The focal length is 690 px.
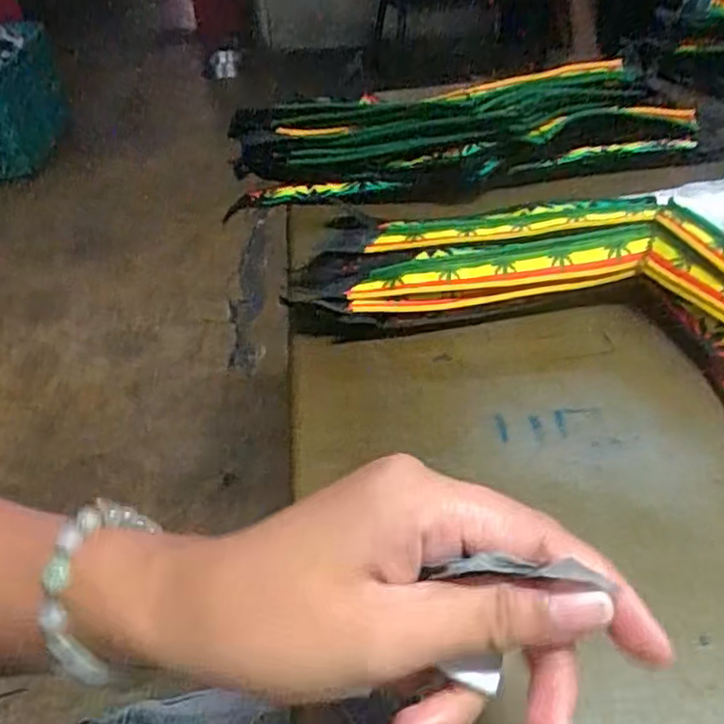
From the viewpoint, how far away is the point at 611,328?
0.389 metres

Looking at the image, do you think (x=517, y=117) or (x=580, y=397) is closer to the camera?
(x=580, y=397)

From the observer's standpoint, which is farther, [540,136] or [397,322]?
[540,136]

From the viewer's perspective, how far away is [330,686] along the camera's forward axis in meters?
0.172

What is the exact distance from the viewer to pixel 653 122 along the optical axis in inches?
21.07

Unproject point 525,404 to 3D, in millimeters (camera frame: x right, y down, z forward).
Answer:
(85, 22, 355)

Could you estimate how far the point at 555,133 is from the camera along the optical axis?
0.482 meters

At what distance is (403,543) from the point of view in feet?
0.582

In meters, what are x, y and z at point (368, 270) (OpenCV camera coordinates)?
(0.004, -0.055, 0.417)

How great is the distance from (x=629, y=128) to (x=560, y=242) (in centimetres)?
19.6

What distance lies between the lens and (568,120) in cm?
49.0

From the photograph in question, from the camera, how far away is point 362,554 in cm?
17.8

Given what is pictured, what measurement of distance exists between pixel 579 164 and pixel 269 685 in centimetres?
44.2

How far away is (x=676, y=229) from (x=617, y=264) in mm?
37

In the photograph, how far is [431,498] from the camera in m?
0.179

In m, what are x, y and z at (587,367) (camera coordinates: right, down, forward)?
(0.122, 0.003, 0.372)

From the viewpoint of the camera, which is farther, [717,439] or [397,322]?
[397,322]

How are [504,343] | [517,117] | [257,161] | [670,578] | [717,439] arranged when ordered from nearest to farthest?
[670,578], [717,439], [504,343], [517,117], [257,161]

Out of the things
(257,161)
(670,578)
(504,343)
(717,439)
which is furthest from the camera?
(257,161)

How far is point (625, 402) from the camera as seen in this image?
35.4 cm

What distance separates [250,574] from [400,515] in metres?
0.044

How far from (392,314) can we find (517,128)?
0.182 metres

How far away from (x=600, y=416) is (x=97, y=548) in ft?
0.800
